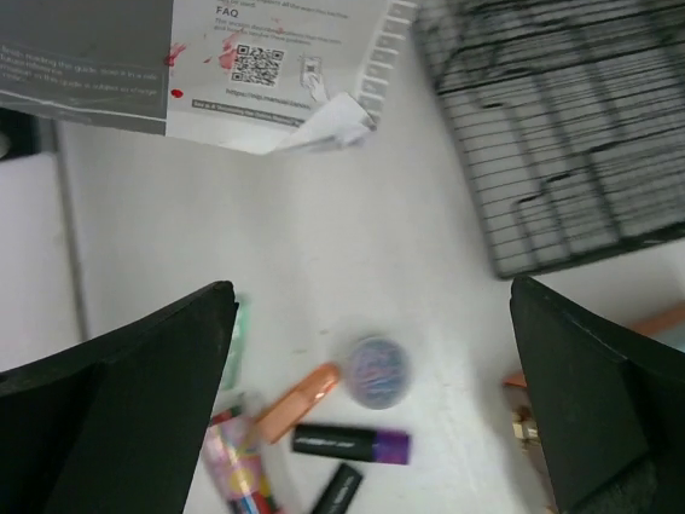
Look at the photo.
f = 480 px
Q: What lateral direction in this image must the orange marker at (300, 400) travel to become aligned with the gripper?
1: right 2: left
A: 1
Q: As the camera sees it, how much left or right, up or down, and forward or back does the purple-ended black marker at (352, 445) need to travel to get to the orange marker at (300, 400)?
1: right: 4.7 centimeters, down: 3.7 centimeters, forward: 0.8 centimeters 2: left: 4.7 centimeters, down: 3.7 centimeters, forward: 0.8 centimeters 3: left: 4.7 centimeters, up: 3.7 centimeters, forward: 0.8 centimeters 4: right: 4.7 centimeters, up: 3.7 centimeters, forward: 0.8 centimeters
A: 3
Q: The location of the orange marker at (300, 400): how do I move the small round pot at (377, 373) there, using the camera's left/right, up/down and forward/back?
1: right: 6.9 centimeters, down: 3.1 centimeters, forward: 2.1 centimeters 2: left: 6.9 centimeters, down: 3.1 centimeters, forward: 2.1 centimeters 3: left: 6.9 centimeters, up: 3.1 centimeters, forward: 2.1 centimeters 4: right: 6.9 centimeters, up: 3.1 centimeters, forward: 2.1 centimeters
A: 2
